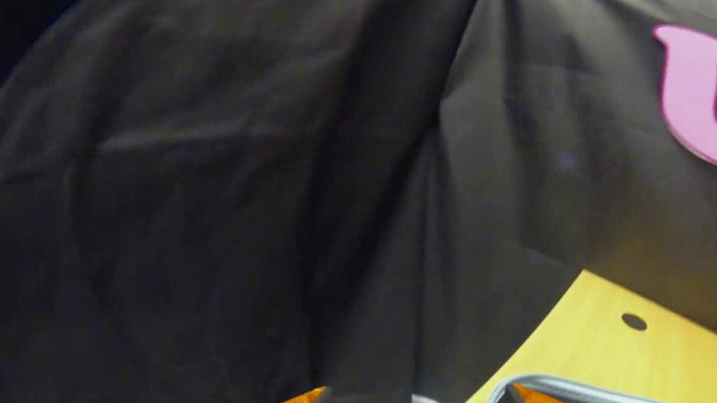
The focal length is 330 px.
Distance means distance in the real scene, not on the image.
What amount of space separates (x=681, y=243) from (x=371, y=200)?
0.61 m

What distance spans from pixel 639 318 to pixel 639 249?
0.17 meters

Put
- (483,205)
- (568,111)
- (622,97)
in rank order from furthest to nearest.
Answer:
(483,205)
(568,111)
(622,97)

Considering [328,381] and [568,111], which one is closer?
[568,111]

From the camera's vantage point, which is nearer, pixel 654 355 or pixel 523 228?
pixel 654 355

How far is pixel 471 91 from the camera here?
617 millimetres

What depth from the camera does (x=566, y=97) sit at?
502mm

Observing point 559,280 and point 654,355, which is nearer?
point 654,355

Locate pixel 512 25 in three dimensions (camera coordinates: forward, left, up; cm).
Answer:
(53.6, -28.5, 44.8)

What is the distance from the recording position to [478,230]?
2.149 ft

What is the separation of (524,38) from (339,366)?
36.27 inches

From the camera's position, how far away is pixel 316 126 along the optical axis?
50.4cm

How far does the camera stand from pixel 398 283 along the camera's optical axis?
69.9 cm

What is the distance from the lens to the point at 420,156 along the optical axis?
664 millimetres

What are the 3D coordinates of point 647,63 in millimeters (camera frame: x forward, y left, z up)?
(357, -478, 332)

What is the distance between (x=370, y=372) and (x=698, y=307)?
0.79m

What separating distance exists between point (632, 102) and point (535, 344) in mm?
510

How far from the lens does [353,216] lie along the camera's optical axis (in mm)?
598

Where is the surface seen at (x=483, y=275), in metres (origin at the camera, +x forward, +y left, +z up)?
(0.671, -0.283, -0.187)

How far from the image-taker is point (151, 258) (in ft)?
1.29

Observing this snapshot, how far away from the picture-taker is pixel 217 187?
0.44 meters

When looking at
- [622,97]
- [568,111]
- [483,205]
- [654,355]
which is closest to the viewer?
[654,355]

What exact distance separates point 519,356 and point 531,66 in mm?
602
